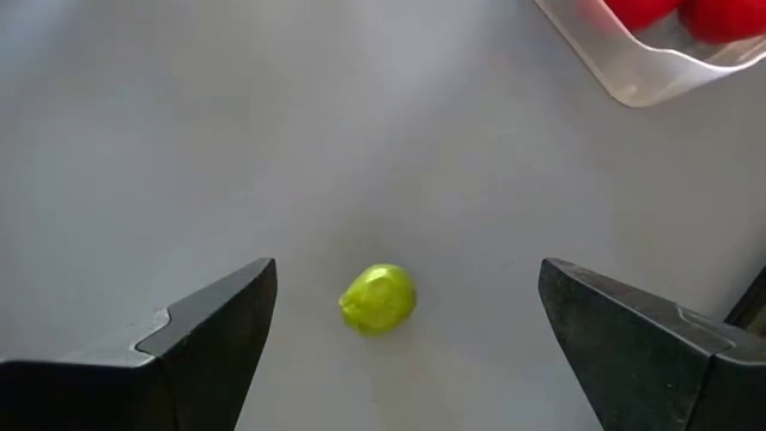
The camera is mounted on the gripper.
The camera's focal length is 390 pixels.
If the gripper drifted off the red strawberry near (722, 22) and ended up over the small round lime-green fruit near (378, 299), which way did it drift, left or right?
left
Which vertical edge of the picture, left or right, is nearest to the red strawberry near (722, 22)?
right
